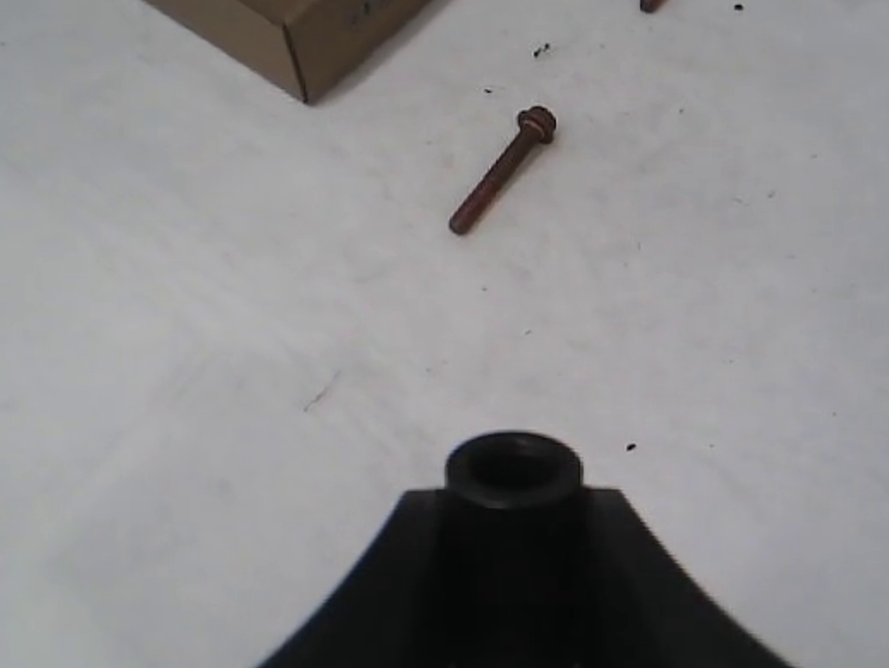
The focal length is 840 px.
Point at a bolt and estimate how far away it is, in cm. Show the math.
Pixel: (538, 124)
Opposite edges: (467, 233), (546, 110)
Apparent span = √((546 - 467)² + (233 - 110)²) = 146 px
True span ≈ 7.2 cm
Depth = focal length × true span / apparent span = 840 × 7.2 / 146 = 41.4 cm
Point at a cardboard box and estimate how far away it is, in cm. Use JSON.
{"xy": [297, 12], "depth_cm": 38.5}
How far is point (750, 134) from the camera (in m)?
0.417
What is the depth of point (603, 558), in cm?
9.5
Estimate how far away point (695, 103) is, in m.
0.426
